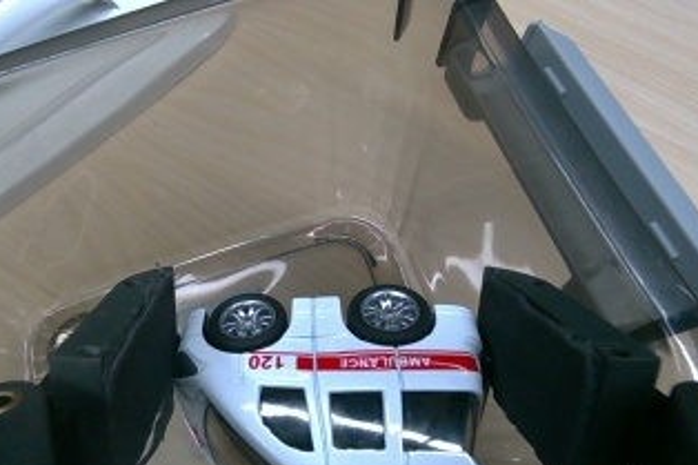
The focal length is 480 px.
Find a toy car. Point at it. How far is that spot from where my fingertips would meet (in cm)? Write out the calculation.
Where the fingertips would meet: pixel (324, 294), depth ≈ 11.2 cm
Toy car: pixel (334, 403), depth ≈ 8.3 cm
Forward = object depth - fingertip depth = 8.3 - 11.2 = -2.9 cm
Right of the fingertips ≈ 0.0 cm
Down from the fingertips ≈ 1.7 cm
Straight-line distance = √(forward² + right² + down²) = √((-2.9)² + 0.0² + 1.7²) = 3.4 cm
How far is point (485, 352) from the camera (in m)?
0.093
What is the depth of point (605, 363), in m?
0.064
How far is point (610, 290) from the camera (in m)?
0.102
